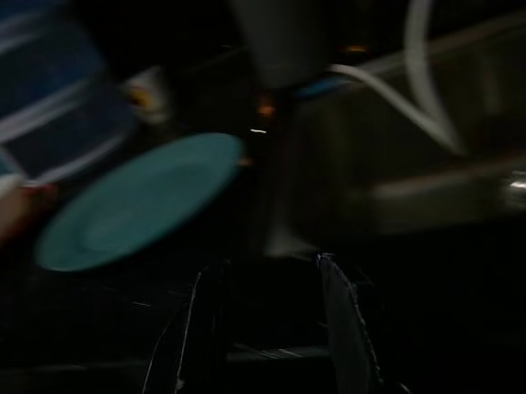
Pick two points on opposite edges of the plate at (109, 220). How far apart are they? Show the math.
True size ≈ 21.5 cm
Endpoints: (37, 262), (241, 144)
Size in pixels = sqrt((241 - 37)^2 + (262 - 144)^2) = 236 px
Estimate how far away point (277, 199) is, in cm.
33.3
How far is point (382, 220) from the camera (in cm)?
54.3
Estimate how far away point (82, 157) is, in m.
0.605
